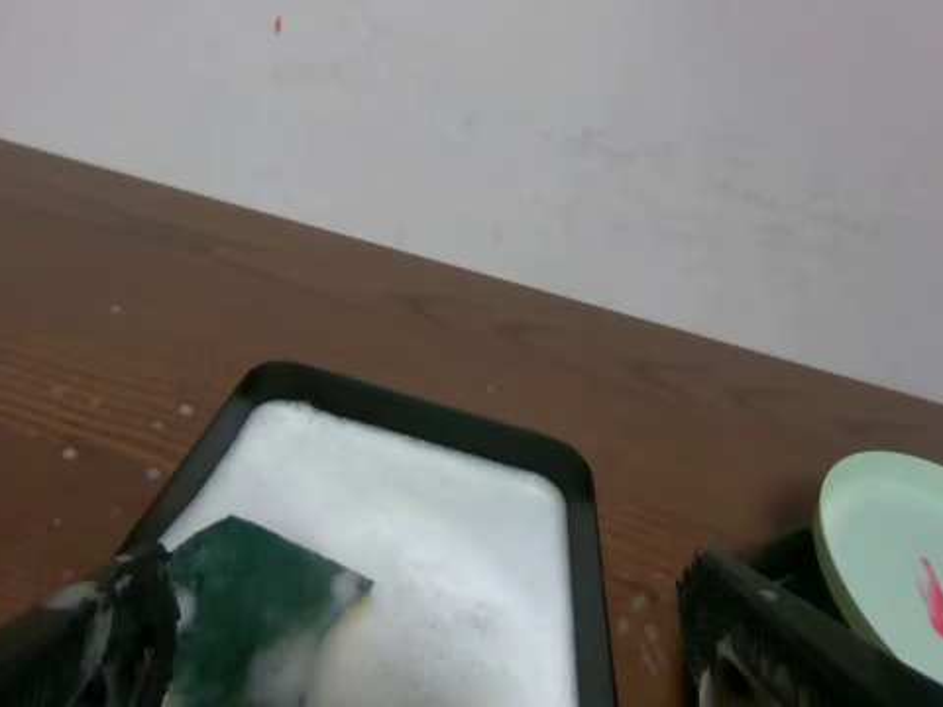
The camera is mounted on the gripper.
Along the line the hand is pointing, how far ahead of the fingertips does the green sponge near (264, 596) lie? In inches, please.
4.0 inches or so.
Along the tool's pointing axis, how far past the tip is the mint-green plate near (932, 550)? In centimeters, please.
I'd say 21.7 centimeters.
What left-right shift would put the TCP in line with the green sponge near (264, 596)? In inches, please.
It's 2.4 inches left.
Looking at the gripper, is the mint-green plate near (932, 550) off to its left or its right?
Right, I think.
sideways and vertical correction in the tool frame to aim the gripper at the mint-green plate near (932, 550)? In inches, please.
Move 11.8 inches right and 7.8 inches down.
